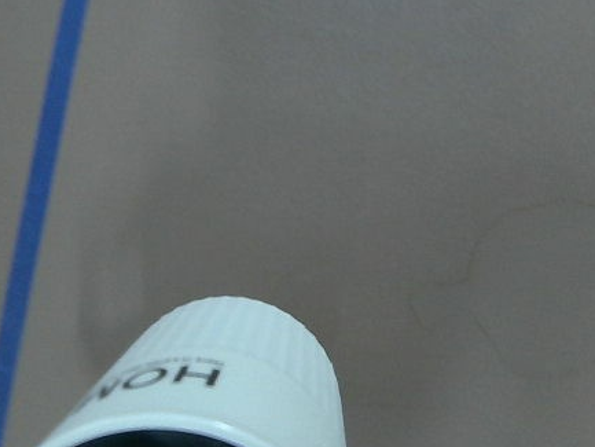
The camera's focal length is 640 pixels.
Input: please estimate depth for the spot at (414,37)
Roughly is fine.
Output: 24 cm
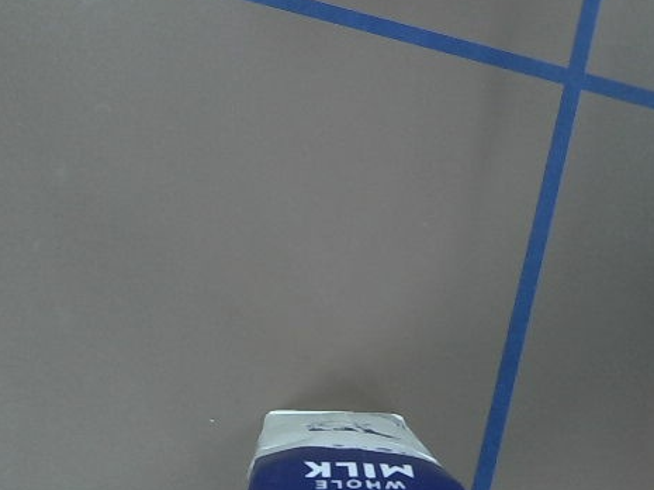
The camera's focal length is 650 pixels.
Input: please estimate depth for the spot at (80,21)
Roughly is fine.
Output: 36 cm
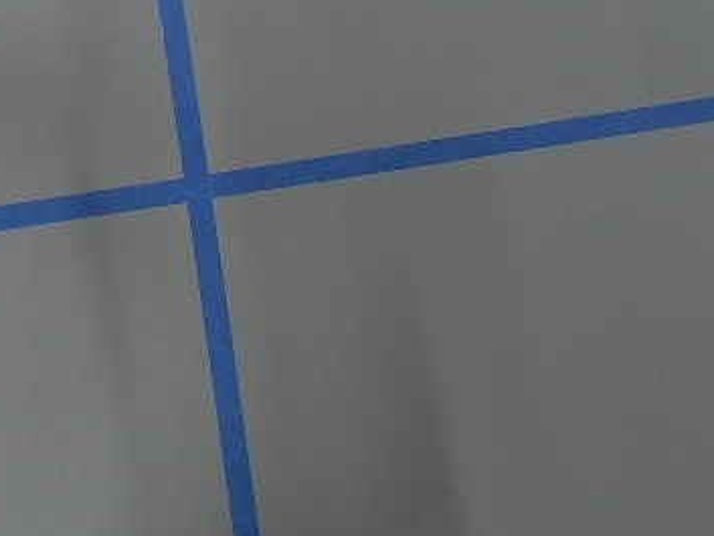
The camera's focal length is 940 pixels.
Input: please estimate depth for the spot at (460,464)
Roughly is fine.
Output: 37 cm
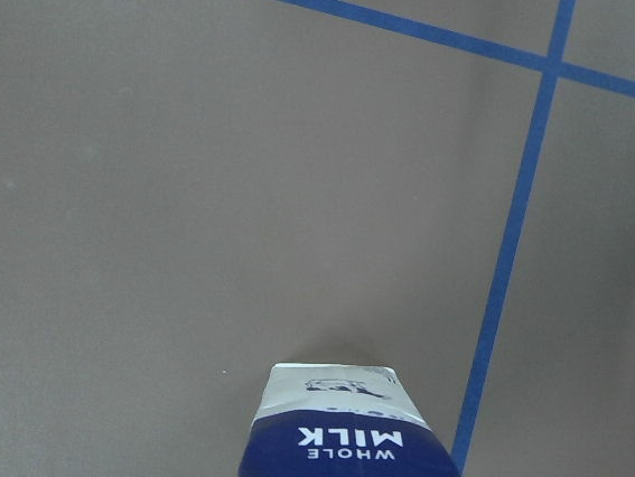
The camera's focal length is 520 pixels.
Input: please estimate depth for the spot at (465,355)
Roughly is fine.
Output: 31 cm
